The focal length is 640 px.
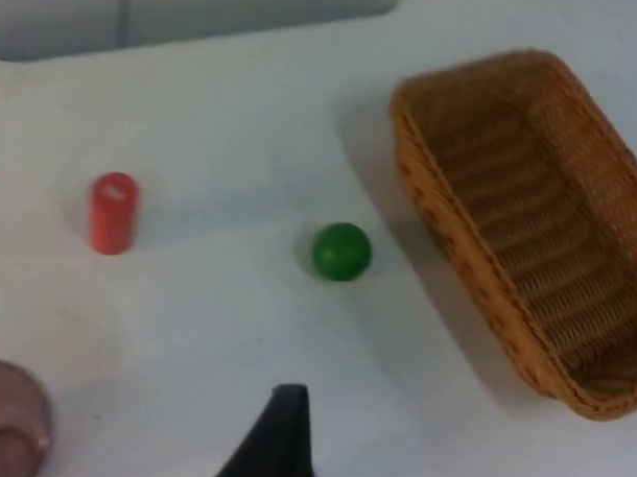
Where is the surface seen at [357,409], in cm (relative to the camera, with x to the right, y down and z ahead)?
(2.6, 11.3, 42.1)

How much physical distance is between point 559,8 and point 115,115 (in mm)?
480

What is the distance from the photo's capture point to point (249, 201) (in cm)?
47.0

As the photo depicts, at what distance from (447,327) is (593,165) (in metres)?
0.20

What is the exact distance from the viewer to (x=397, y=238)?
19.39 inches

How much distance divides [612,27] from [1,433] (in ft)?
2.25

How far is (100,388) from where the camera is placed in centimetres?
38.3

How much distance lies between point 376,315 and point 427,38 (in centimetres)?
29.1

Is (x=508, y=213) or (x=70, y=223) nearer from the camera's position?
(x=70, y=223)

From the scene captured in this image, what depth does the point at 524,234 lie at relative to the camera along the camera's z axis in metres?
0.52

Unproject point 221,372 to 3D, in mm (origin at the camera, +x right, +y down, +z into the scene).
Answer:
(-61, 85, 407)

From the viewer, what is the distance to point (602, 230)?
1.784 ft

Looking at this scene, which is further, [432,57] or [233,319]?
[432,57]

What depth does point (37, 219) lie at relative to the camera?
1.373 feet

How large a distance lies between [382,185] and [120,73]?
0.22 metres

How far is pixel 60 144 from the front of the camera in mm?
448

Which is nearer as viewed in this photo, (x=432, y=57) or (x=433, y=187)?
(x=433, y=187)

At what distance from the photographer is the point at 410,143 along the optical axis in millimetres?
477

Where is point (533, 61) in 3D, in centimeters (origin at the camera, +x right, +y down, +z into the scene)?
(18.4, -15.2, 55.3)

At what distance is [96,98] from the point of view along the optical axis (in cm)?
47.4

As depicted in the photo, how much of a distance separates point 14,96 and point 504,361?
0.40 meters
